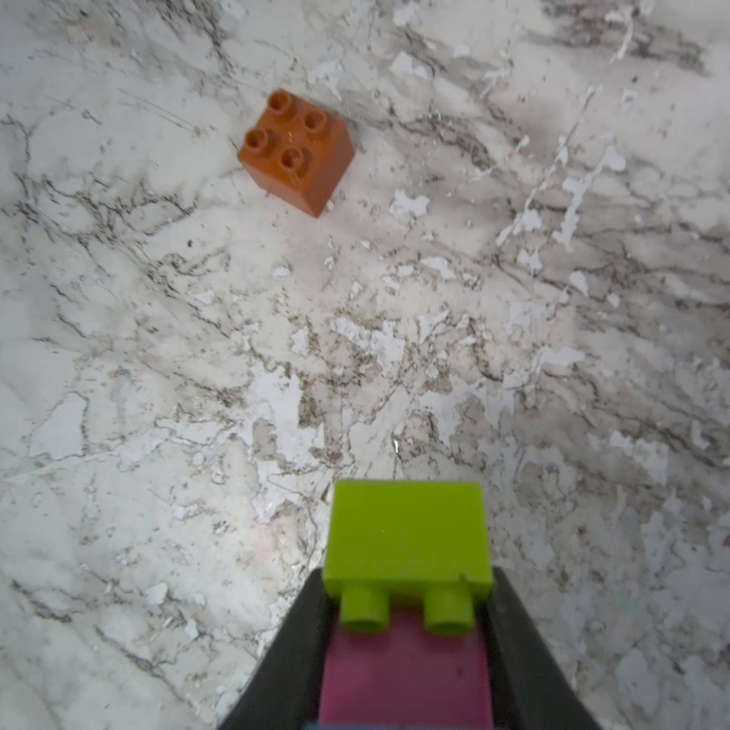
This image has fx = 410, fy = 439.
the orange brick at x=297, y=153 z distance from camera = 6 inches.
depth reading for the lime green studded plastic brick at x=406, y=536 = 3 inches.
